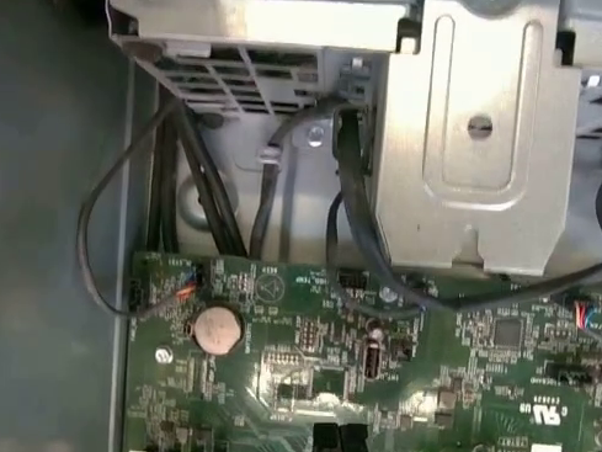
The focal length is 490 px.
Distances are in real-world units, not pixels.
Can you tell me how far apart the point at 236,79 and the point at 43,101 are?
58 mm

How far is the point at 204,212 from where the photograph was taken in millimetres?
219

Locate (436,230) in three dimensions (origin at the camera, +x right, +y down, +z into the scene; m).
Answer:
(0.034, 0.001, 0.123)

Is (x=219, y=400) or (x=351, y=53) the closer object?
(x=351, y=53)

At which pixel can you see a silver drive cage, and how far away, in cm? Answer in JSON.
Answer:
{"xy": [473, 113], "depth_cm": 12.3}

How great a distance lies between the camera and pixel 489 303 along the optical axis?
19.4cm

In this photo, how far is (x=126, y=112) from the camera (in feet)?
0.66

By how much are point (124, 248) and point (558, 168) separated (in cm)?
16.3

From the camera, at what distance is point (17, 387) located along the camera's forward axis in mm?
139

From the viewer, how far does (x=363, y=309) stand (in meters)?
0.20

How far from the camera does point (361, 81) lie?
0.485 ft

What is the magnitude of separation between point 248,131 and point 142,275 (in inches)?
3.11

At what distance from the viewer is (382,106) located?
12.7 cm

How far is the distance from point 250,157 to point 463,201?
0.12 meters

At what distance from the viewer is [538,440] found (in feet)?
0.66

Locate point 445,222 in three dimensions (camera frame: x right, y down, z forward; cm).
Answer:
(3.6, -0.1, 12.3)

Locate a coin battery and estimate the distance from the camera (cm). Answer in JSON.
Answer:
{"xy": [217, 328], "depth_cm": 20.3}

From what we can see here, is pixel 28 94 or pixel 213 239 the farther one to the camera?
pixel 213 239
